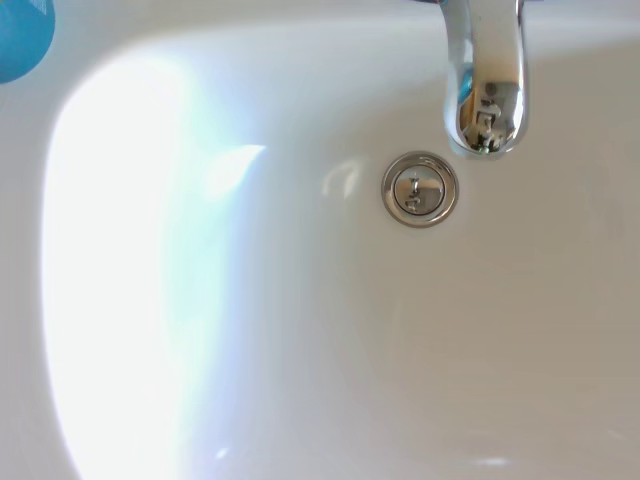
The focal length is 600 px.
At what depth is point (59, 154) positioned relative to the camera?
11.41 inches
